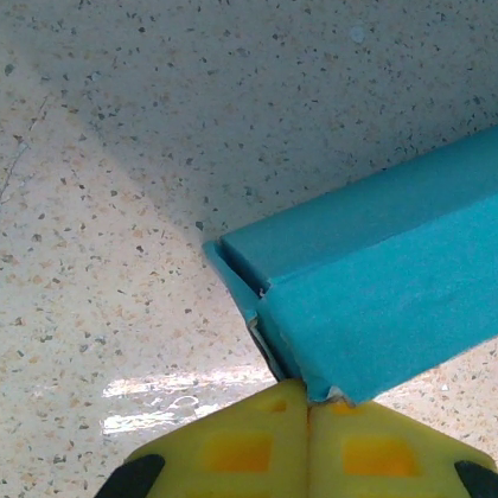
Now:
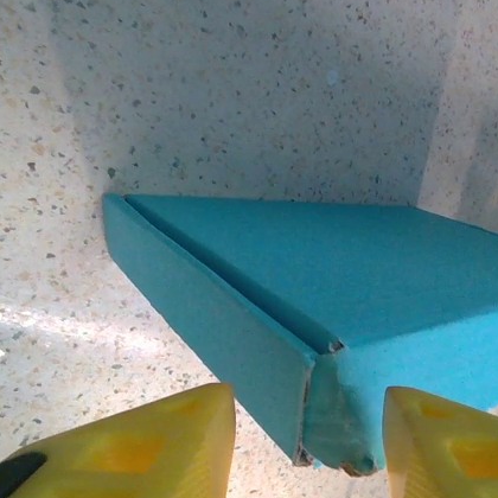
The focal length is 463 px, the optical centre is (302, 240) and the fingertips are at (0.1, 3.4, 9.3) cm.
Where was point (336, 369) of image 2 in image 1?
[269, 311]
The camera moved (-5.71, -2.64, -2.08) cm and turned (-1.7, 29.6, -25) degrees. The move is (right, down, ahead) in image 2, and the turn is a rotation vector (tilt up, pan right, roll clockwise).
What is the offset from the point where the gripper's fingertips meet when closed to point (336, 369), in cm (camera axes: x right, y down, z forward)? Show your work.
Match in image 1: (269, 311)
Lens distortion: small
With the camera's turn undone = (269, 311) rotated by (1.7, -29.6, 25) degrees = (-30, 226)
Disparity in x = -30 - 336 = -366 px
Pixels from centre = -30 - 302 = -332 px
Depth = (focal length · move right - pixels from centre · move ahead) / disparity = (463 · (-5.71) - (-332) · (-2.08)) / (-366) = (-2643.73 - 690.56) / (-366) = -3334.29 / (-366) = 9.1 cm
Right of the camera = (x - centre x) · depth / focal length = (336 - 302) · 9.1 / 463 = 0.7 cm
Down from the camera = (y - centre y) · depth / focal length = (369 - 240) · 9.1 / 463 = 2.5 cm
From the fingertips = (right, down, depth) - fingertips = (0.7, 2.5, 9.1) - (0.1, 3.4, 9.3) = (0.6, -0.9, -0.2) cm
Would the fingertips close on that exact spot? yes
